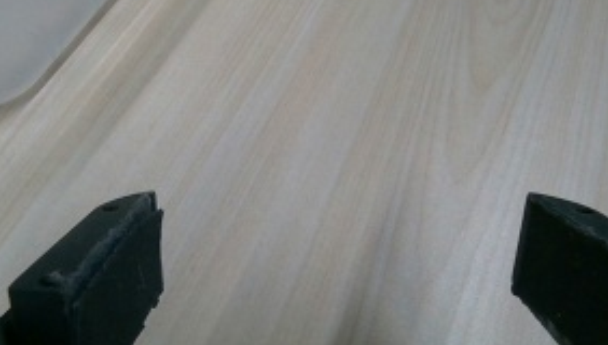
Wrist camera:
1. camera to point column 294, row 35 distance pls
18.2 cm.
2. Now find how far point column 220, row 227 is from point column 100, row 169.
About 4.3 cm, straight-line.
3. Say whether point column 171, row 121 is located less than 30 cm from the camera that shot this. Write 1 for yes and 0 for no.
1
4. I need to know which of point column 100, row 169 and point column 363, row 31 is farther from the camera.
That's point column 363, row 31.
